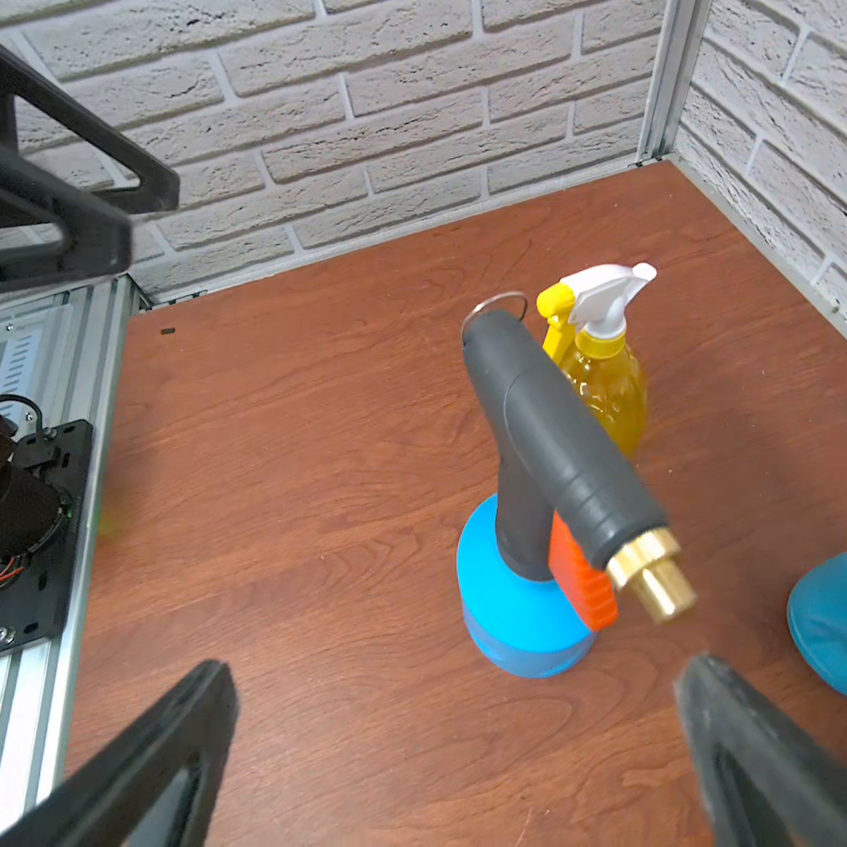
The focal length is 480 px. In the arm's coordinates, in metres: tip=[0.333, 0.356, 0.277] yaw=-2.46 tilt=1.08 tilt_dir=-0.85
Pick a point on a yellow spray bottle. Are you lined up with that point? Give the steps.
Yellow spray bottle: at (581, 307)
Going straight down, the gripper lands at: (491, 751)
Gap right in the picture ≈ 0.058 m
Gap up in the picture ≈ 0.185 m
Picture right, in the arm's axes = (cos(yaw), sin(yaw)) = (cos(-2.46), sin(-2.46)) = (-0.777, -0.630)
Picture up, in the arm's axes = (-sin(yaw), cos(yaw)) = (0.630, -0.777)
Move = gap right × picture right + gap up × picture up = 0.058 × (-0.777, -0.630) + 0.185 × (0.630, -0.777) = (0.071, -0.180) m
Target = tip + move = (0.333, 0.356) + (0.071, -0.180) = (0.404, 0.176) m
Distance to move = √(0.071² + (-0.180)²) = 0.193 m
Lined up (within 0.02 m)? 0.193 ≥ 0.02, so no
